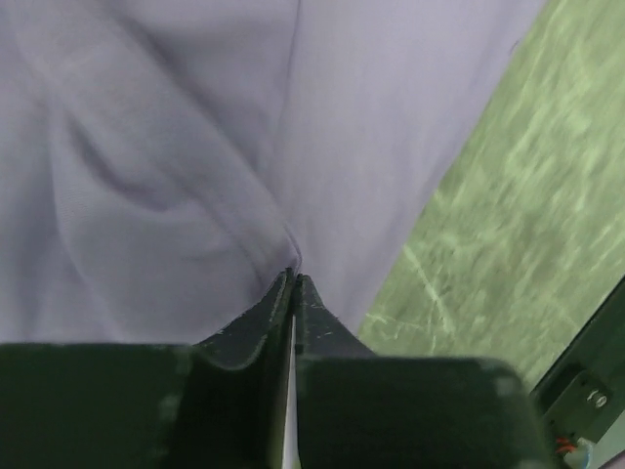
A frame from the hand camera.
Query: Which one is closer up, the point at (x=435, y=223) or the lavender cloth located at (x=196, y=147)?
(a) the point at (x=435, y=223)
(b) the lavender cloth located at (x=196, y=147)
Result: b
Query: Which has the larger distance to the camera, the point at (x=354, y=59) or the point at (x=451, y=186)?
(a) the point at (x=354, y=59)
(b) the point at (x=451, y=186)
Result: b
Query: Tell me how far into the scene the point at (x=483, y=236) sits, measured from the camera.
(a) 11 cm
(b) 22 cm
Result: b
Query: Is the point at (x=527, y=102) out past 50 cm from the camera?
(a) No
(b) Yes
Result: a
Query: How far away from the viewer does the point at (x=445, y=290) sit?
(a) 23 cm
(b) 48 cm
Result: a
